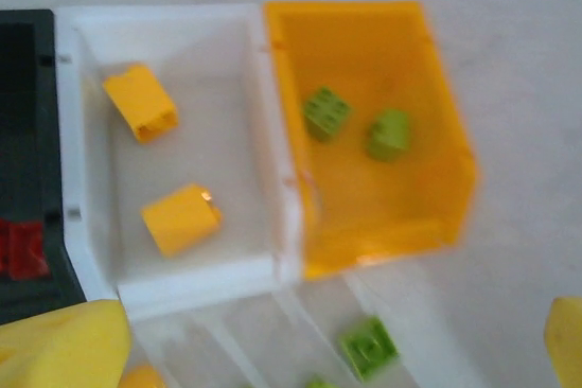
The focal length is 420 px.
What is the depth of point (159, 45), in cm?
27.6
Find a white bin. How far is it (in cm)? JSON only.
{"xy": [191, 274], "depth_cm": 24.3}
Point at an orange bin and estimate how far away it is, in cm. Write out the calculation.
Pixel: (451, 173)
Opposite edges: (356, 3), (395, 254)
Size in pixels = sqrt((395 - 356)^2 + (254 - 3)^2) = 254 px
Physical size ≈ 17.7 cm
Distance from the camera = focal length * physical size / size in pixels = 420 * 17.7 / 254 = 29.3 cm
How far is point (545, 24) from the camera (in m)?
0.450
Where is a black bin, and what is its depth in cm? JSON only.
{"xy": [27, 47], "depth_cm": 24.7}
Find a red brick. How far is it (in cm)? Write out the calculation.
Pixel: (21, 249)
Opposite edges: (25, 223), (29, 278)
Size in pixels = sqrt((29 - 25)^2 + (278 - 223)^2) = 55 px
Physical size ≈ 3.3 cm
Distance from the camera = focal length * physical size / size in pixels = 420 * 3.3 / 55 = 25.2 cm
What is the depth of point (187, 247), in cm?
28.6
